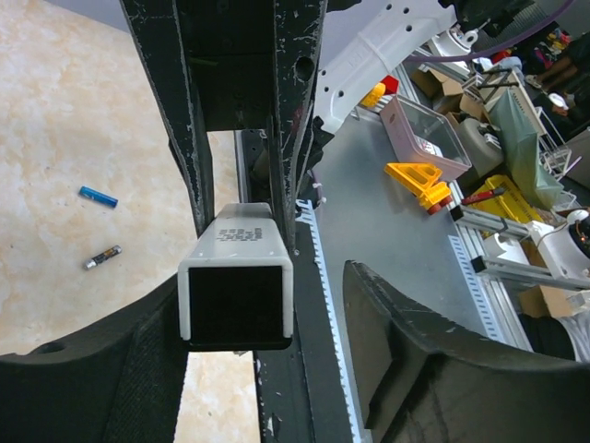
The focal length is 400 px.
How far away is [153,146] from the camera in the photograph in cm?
54.7

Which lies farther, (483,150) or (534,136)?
(483,150)

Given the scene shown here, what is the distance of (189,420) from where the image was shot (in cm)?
38.9

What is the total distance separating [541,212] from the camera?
2.788 m

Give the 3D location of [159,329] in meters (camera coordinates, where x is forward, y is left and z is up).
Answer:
(0.093, 0.032, -0.026)

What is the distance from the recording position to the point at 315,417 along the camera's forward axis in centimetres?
45.7

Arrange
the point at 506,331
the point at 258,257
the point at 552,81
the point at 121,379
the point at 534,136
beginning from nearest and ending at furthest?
the point at 121,379 → the point at 258,257 → the point at 506,331 → the point at 534,136 → the point at 552,81

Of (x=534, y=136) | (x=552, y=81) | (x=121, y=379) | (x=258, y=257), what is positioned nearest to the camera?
(x=121, y=379)

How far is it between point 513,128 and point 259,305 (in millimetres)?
2912

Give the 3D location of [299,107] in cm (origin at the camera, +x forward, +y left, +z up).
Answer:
(16.6, -0.1, 4.7)

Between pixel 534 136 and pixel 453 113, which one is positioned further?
pixel 453 113

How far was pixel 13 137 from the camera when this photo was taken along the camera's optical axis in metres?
0.440

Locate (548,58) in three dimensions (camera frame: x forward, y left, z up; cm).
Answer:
(461.1, -286.4, 184.0)

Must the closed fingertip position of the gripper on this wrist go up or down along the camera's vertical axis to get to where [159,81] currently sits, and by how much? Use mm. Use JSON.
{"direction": "up", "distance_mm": 74}

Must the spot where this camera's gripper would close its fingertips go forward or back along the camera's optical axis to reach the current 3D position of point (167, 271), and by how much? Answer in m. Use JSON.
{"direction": "forward", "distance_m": 0.310}

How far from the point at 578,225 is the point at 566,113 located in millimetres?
3727

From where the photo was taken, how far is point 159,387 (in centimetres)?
9.4

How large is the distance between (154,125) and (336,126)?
264 millimetres

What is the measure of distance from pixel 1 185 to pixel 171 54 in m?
0.369

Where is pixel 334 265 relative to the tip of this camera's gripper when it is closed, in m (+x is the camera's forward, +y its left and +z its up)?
(0.462, -0.066, -0.047)

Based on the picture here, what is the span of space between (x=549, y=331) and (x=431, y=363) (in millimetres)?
1080

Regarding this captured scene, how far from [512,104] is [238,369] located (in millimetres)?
2823

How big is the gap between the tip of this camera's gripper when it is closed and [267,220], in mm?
25

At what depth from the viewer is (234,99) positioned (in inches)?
7.93

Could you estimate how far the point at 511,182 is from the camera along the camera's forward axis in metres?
2.727

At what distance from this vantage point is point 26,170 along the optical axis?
1.407 ft

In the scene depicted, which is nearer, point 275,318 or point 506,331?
point 275,318
